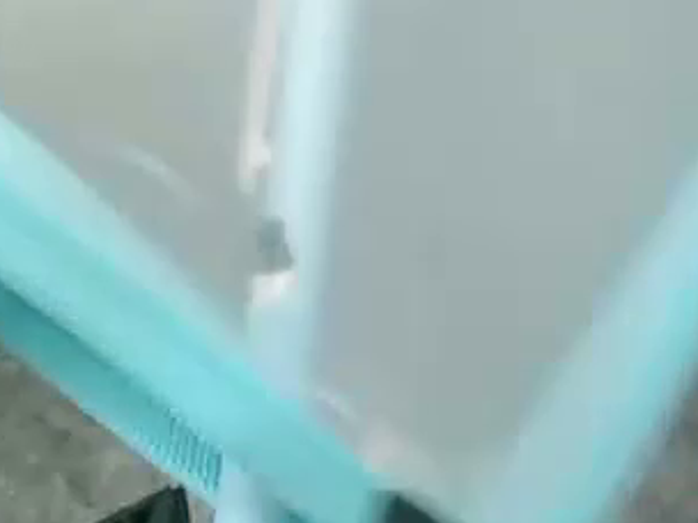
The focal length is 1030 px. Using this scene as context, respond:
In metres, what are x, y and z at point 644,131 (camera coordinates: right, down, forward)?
(0.059, -0.026, 0.217)

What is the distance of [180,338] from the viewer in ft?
0.454

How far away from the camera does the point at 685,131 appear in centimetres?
21.9

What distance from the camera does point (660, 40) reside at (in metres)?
0.222

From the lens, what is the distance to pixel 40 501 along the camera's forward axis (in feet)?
0.778

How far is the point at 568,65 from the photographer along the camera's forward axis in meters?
0.215

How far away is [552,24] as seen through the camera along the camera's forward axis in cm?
21.6

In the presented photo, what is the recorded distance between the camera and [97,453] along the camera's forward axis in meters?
0.237

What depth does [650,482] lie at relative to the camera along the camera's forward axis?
0.254 metres

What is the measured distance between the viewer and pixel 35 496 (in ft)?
0.778

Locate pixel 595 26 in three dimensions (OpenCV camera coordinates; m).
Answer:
(0.049, -0.047, 0.219)
